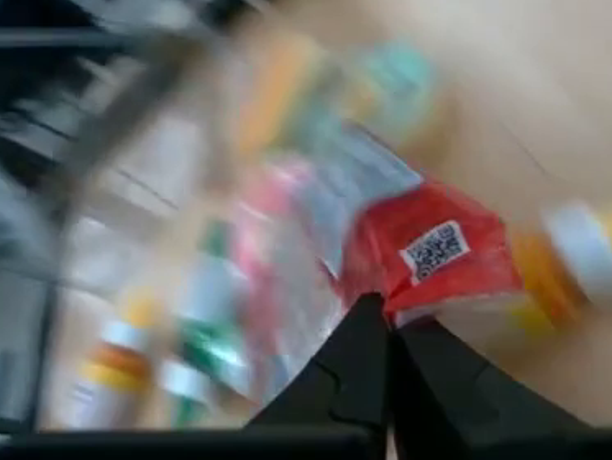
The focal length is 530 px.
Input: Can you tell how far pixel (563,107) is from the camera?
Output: The camera is 225 millimeters from pixel (563,107).
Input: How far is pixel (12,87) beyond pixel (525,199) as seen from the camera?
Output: 329 millimeters behind.
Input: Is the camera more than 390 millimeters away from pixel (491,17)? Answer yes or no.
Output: No.
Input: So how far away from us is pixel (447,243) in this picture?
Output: Close to 100 millimeters.
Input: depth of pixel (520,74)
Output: The camera is 249 millimeters from pixel (520,74).
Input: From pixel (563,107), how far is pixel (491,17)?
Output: Straight line: 84 millimeters.
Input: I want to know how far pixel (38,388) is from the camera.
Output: That's 452 millimeters.
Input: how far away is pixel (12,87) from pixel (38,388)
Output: Roughly 297 millimeters in a straight line.
